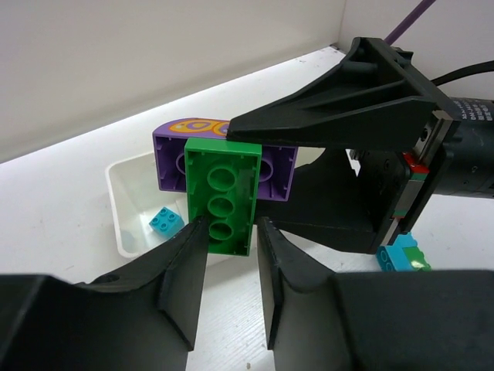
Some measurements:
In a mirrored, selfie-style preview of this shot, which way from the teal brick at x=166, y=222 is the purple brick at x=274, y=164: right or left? Left
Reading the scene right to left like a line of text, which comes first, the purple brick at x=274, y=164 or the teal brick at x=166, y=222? The purple brick
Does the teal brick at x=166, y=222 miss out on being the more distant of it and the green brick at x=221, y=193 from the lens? No
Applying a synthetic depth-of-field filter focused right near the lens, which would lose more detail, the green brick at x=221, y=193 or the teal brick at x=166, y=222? The teal brick
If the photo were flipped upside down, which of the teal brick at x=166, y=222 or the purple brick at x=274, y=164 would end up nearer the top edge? The teal brick
